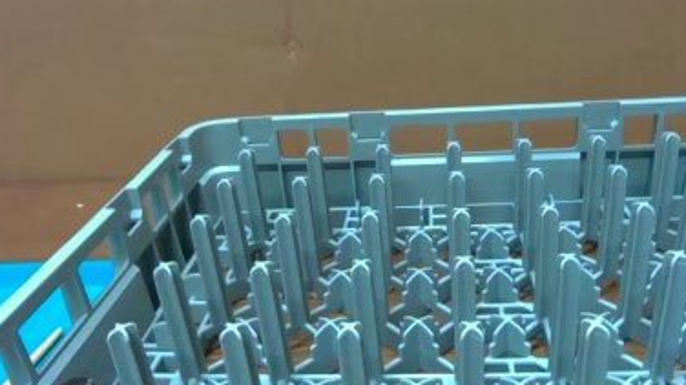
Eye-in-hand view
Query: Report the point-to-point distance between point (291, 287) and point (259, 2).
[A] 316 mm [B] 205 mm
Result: [A]
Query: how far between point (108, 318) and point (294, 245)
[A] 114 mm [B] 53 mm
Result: [A]
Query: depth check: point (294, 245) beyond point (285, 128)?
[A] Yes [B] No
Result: [B]
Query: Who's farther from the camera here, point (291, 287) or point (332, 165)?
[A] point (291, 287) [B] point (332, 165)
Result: [B]
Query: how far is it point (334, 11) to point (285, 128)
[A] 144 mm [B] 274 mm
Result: [A]
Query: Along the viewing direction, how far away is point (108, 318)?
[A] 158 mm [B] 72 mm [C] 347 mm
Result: [C]
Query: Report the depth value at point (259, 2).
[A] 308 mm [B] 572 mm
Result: [B]
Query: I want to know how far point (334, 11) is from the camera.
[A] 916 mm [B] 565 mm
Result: [B]
